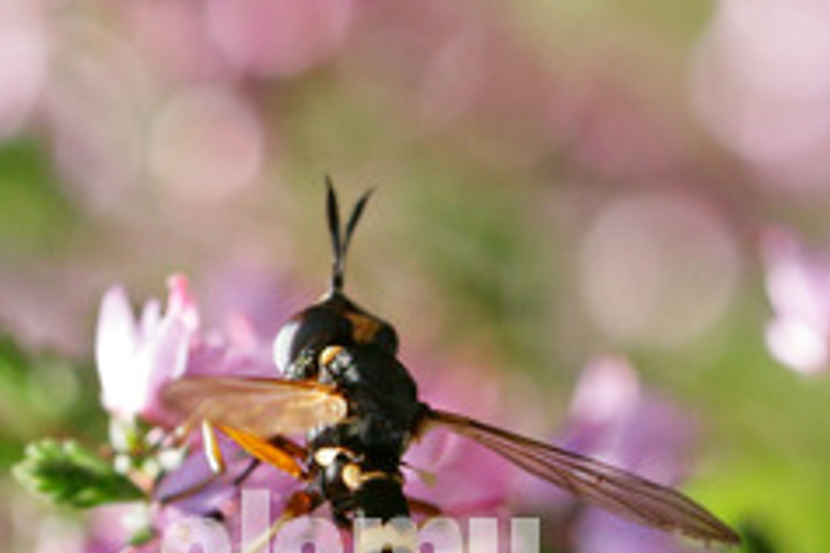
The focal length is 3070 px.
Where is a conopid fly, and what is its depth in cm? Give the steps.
Pixel: (369, 474)
Opposite edges: (278, 334), (712, 544)
Size in pixels = sqrt((712 - 278)**2 + (544 - 334)**2) = 482 px
True size ~ 1.1 cm
Distance = focal length * true size / size in pixels = 3070 * 1.1 / 482 = 7.0 cm
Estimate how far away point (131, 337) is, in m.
0.073
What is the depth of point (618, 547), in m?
0.087
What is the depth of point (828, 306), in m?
0.085
